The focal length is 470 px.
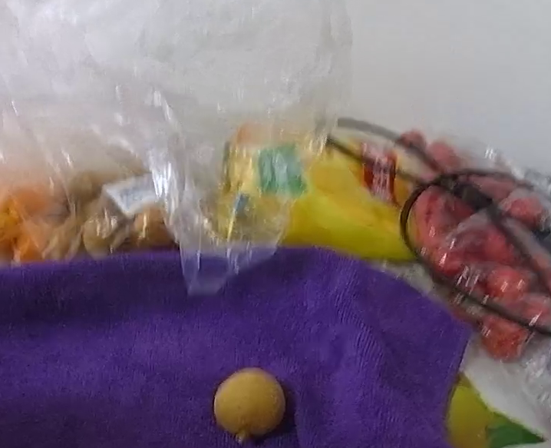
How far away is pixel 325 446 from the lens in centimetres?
14.5

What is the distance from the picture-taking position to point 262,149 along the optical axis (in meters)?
0.248

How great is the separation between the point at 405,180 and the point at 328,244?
0.069 metres

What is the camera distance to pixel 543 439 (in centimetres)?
16.0

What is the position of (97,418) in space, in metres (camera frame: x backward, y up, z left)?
(-0.166, -0.076, 0.070)

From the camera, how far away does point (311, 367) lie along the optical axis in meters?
0.178

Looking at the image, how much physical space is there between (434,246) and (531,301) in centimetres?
5.7

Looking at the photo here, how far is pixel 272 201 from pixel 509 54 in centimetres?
27.2

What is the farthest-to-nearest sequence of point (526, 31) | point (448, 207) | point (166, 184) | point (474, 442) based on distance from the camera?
point (526, 31) > point (448, 207) > point (166, 184) > point (474, 442)

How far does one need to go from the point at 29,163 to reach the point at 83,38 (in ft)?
0.331

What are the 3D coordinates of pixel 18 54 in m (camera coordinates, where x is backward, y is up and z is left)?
(-0.192, 0.088, 0.114)

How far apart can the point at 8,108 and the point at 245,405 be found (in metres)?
0.192

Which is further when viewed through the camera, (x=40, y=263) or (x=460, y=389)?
(x=40, y=263)

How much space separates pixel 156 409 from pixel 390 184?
192 mm

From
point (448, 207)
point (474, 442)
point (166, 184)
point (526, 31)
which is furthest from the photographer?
point (526, 31)

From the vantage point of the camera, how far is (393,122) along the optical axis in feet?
1.255

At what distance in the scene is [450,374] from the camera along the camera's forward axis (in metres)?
0.180

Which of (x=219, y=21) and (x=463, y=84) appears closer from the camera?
(x=219, y=21)

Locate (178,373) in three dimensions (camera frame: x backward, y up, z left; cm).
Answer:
(-19.0, -6.3, 4.1)

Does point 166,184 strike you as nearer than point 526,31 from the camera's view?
Yes

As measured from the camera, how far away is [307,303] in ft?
0.660

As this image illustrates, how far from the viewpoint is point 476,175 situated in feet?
0.922

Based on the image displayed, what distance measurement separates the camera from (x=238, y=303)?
209mm
